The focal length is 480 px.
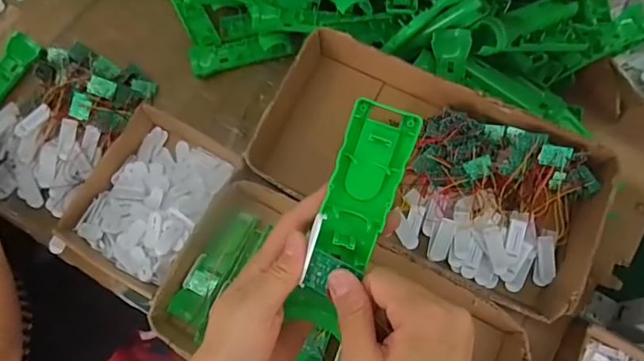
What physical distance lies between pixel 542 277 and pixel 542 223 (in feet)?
0.23

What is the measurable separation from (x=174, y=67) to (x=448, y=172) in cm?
45.8

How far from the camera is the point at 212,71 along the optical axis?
763 millimetres

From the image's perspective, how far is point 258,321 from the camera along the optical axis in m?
0.29

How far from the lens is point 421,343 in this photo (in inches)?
10.09

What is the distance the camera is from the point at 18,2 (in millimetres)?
813

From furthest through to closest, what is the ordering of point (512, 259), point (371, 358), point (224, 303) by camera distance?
point (512, 259) > point (224, 303) > point (371, 358)

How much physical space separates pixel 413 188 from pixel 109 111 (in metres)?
0.46

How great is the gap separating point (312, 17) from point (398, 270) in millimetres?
396

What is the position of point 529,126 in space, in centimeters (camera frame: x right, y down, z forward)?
(26.4, -6.9, 61.2)

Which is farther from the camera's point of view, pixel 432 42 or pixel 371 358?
pixel 432 42

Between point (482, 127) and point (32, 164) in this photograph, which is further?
point (32, 164)

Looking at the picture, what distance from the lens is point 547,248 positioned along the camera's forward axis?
608mm

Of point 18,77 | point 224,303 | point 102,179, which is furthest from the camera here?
point 18,77

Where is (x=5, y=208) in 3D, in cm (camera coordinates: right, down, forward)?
(-47.6, 4.2, 72.4)

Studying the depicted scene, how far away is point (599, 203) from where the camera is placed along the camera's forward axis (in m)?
0.59

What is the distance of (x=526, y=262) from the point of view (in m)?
0.61

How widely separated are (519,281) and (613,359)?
0.14m

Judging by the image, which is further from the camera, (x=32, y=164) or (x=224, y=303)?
(x=32, y=164)

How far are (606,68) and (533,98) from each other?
0.449 feet

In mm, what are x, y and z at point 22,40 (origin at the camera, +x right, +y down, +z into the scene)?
(-478, -223, 767)

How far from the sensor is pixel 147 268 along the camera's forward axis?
63.1 centimetres

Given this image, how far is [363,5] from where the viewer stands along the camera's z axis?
700mm
